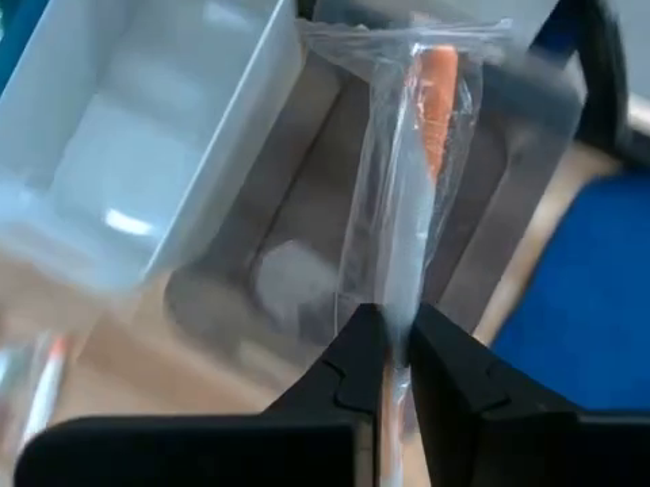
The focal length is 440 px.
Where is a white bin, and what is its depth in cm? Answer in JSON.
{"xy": [95, 176], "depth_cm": 29.8}
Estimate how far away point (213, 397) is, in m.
0.285
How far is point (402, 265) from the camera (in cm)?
7.3
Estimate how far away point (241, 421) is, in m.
0.035
